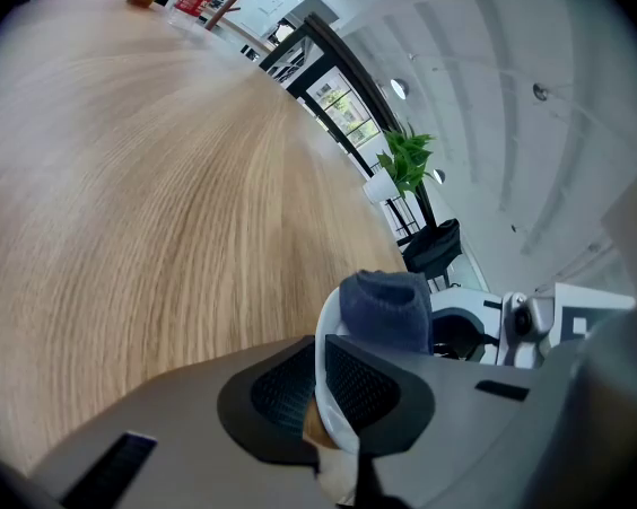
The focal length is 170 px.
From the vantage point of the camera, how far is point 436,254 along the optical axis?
110.9cm

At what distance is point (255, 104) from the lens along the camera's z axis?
0.201 meters

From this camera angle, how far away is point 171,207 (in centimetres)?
7.2

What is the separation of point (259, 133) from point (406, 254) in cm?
123.3

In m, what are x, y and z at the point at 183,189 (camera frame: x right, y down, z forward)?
(-0.079, -0.038, 0.081)

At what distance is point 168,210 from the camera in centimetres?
7.0

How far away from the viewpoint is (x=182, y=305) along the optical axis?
2.44 inches

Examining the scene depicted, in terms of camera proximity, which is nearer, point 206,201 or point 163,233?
point 163,233

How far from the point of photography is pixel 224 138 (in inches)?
4.84

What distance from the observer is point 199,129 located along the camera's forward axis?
103mm

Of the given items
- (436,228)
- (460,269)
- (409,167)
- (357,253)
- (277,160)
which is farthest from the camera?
(460,269)

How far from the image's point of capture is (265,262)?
0.111m

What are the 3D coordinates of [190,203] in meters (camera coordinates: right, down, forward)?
(-0.073, -0.029, 0.082)

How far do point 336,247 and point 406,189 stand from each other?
443 millimetres

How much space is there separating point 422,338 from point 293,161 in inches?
9.27

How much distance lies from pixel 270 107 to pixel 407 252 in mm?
1213

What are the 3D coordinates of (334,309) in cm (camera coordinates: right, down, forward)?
(1.3, 4.4, 13.2)

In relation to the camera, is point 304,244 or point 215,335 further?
point 304,244

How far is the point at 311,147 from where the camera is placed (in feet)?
0.998

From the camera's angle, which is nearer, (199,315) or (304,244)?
(199,315)

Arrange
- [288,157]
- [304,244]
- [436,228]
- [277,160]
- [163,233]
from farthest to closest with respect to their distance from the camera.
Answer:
[436,228] > [288,157] > [277,160] > [304,244] > [163,233]

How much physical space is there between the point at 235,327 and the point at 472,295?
17.4 centimetres

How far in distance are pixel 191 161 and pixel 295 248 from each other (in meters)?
0.101
